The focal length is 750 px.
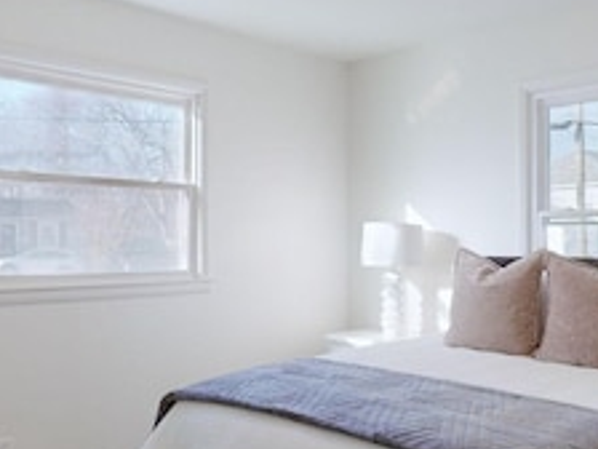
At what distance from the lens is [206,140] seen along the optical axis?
4.20 m

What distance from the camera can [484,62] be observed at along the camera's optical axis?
420 cm

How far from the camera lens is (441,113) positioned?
4.42 m

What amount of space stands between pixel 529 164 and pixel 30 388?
9.00 ft

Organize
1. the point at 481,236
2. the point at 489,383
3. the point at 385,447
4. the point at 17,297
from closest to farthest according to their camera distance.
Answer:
the point at 385,447
the point at 489,383
the point at 17,297
the point at 481,236

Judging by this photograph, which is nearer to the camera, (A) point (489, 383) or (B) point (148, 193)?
(A) point (489, 383)

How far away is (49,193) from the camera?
3.62m

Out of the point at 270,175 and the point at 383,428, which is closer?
the point at 383,428

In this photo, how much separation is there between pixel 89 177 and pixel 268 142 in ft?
3.84

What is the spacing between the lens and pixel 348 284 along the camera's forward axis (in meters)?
4.97

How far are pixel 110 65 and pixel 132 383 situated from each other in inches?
62.9

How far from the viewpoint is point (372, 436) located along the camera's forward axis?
204 cm

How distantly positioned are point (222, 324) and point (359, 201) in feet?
4.16

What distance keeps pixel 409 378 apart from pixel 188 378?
1746 millimetres

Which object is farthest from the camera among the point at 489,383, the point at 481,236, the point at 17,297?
the point at 481,236

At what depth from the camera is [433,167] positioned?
14.6 ft

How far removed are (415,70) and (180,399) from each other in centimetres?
272

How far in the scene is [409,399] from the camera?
7.73ft

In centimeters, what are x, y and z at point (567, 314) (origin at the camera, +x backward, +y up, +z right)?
(-299, -37, 110)

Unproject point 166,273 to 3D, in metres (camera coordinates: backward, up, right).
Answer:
(-4.04, -0.27, -0.70)

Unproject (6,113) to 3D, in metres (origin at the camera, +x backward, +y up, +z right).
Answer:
(-3.49, 0.50, -1.32)

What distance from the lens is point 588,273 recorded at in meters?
3.06
